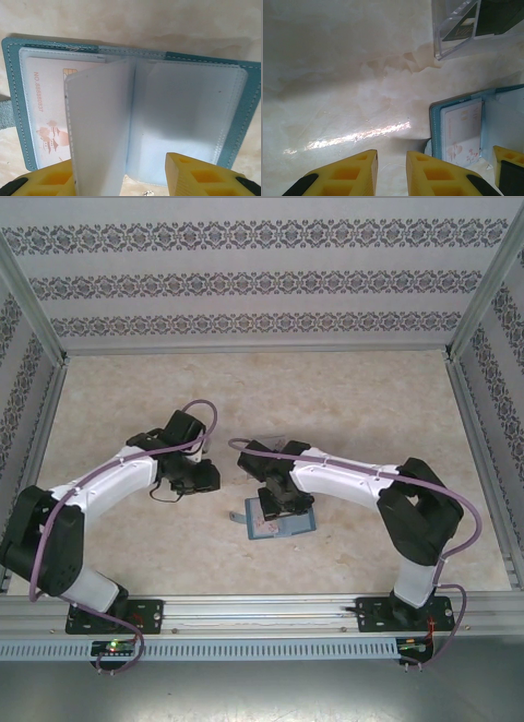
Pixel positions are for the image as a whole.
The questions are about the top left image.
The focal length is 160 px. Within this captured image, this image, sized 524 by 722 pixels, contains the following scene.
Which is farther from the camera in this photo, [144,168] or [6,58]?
[144,168]

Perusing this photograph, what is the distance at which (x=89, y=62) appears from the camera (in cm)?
9.6

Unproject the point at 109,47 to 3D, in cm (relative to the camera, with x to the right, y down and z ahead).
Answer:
(-1.3, -3.2, 9.9)

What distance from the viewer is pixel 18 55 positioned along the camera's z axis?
96 millimetres

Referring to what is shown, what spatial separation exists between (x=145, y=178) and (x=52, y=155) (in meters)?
0.075

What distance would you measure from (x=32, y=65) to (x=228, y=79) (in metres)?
0.116

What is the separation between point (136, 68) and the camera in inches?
3.85

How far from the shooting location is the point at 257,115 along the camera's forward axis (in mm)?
123

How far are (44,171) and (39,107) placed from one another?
50 mm

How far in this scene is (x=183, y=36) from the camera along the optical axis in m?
0.100

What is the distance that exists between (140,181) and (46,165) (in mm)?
76

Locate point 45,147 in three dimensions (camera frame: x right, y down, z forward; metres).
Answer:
(-0.063, 0.035, 0.117)

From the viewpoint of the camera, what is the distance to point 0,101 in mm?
108

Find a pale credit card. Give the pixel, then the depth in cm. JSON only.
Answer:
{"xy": [47, 122], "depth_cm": 10.9}

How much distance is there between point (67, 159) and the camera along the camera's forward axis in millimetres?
121

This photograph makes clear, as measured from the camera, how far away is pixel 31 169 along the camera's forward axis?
0.425 feet

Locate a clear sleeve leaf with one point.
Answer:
[100,130]
